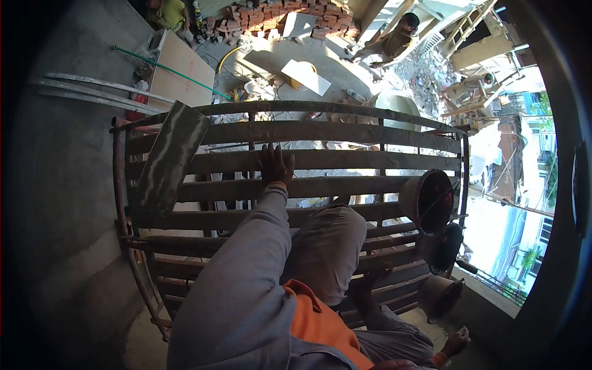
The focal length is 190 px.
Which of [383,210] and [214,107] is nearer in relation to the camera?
[214,107]

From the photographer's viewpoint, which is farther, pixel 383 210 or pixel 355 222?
pixel 383 210

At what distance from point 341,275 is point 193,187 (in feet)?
1.742

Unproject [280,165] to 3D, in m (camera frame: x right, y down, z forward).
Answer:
(-0.058, -0.074, 0.588)

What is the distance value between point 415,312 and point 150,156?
177.2 centimetres

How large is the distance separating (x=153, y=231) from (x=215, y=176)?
35.44 inches

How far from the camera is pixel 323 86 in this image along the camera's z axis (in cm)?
196.4

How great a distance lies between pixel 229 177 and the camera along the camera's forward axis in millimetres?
2008

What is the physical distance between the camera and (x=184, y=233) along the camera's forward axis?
174.9 cm

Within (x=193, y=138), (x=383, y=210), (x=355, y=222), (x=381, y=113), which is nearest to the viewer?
(x=355, y=222)

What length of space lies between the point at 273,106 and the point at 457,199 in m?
1.021

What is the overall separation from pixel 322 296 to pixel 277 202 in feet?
0.834

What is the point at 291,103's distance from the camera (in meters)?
0.599

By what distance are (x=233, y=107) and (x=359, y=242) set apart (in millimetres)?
566

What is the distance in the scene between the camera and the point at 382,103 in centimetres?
191.4

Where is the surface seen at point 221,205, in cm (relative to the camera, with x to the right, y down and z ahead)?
(-84.2, 18.0, 196.2)

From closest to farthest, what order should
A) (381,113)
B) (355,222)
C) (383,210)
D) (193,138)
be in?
1. (355,222)
2. (193,138)
3. (381,113)
4. (383,210)

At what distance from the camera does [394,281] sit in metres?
0.770

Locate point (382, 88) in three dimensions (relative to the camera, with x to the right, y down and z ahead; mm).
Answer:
(1298, -1564, 2423)

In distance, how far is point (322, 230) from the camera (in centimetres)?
44.4

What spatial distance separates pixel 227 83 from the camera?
2.128 m

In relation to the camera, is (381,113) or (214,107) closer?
(214,107)

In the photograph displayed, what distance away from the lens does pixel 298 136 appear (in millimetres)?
608
